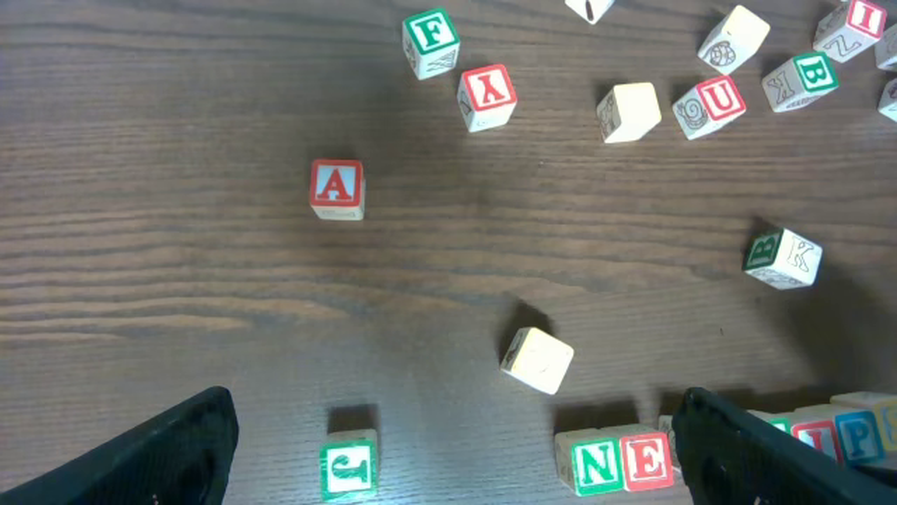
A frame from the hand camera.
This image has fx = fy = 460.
### To grab the pale block at (627, 107), do I steer left or right?
right

### Say whether the arm needs to shift left or right to align with the green-lettered cube at (430, 41).
left

### What forward advance puts the fingertips level with the green-lettered cube at (430, 41) (inches)?
roughly 10 inches

### Determine the axial distance between the fingertips and the pale block at (627, 107). [inches]
roughly 10 inches

